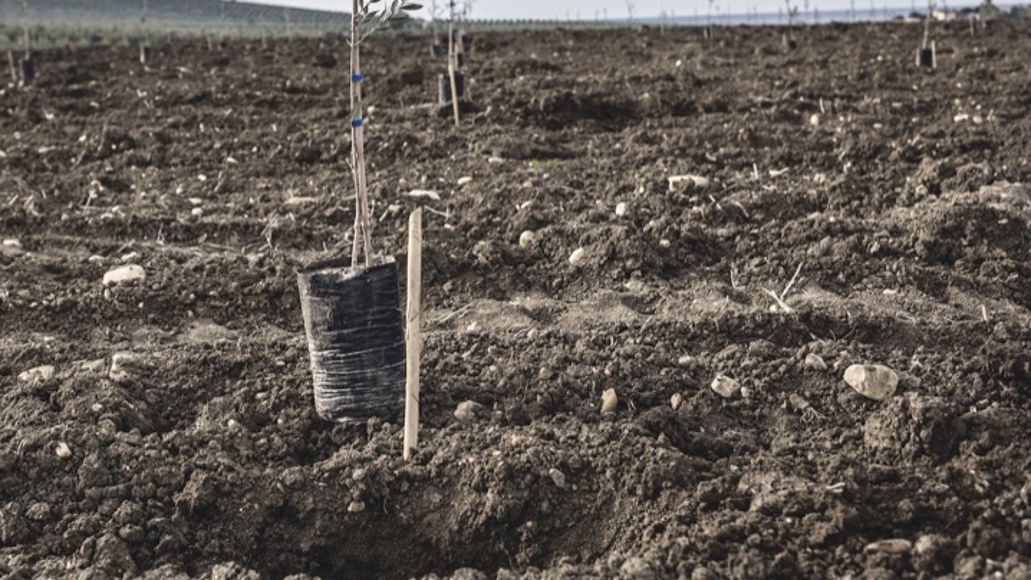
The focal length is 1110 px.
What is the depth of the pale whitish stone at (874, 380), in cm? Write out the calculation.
Endpoints: (843, 371), (897, 388)
Actual size ≈ 21.2 cm
Size in the image = √((897 − 843)² + (388 − 371)²) = 57 px
Distance = focal length × actual size ÷ size in the image = 1110 × 21.2 ÷ 57 = 412.8 cm
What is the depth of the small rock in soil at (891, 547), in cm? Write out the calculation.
Endpoints: (865, 546), (912, 546)
Actual size ≈ 13.6 cm
Size in the image = 912 − 865 = 47 px
Distance = focal length × actual size ÷ size in the image = 1110 × 13.6 ÷ 47 = 321.2 cm
